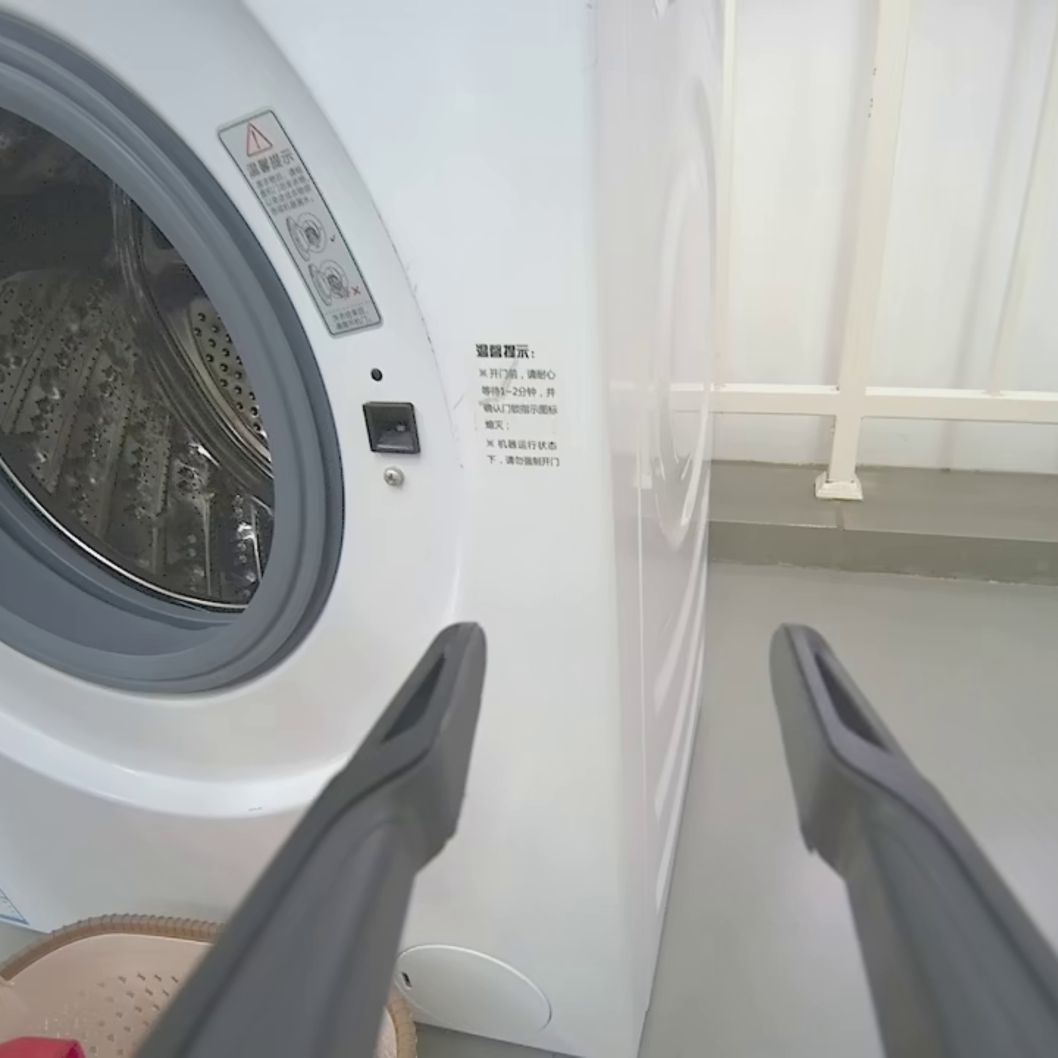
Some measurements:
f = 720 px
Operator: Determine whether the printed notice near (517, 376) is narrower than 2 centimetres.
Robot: Nope.
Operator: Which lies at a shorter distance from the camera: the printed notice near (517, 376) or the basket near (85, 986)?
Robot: The printed notice.
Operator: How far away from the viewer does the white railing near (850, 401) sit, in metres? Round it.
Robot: Around 1.14 metres.
